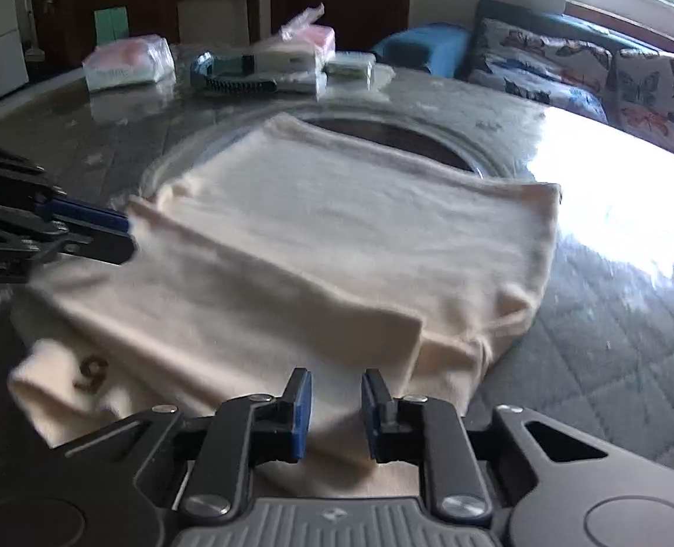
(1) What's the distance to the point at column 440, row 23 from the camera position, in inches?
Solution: Somewhere near 69.5 inches.
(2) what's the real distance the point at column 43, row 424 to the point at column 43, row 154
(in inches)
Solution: About 14.8 inches apart.
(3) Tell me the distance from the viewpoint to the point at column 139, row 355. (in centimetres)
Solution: Close to 18.2 centimetres.
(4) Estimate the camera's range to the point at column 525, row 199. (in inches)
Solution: Looks like 12.7 inches.
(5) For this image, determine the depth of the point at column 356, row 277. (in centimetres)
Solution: The depth is 25.3 centimetres.
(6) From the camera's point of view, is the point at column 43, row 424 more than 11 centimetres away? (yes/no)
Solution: Yes
